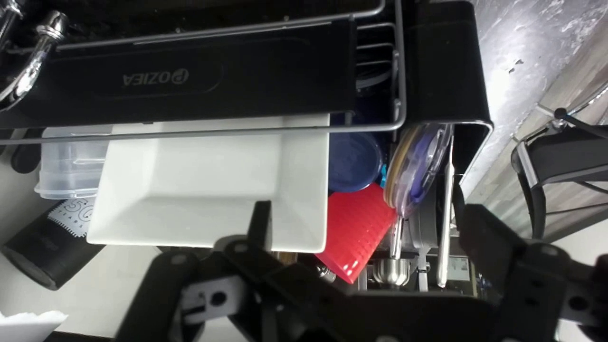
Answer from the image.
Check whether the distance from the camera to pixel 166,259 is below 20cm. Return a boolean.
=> true
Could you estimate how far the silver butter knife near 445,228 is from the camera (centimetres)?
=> 32.7cm
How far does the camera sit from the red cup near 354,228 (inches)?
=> 12.6in
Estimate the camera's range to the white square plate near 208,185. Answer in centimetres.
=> 26.2cm
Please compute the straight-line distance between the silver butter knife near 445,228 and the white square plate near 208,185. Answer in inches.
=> 8.6in
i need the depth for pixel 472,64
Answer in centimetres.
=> 25.3cm
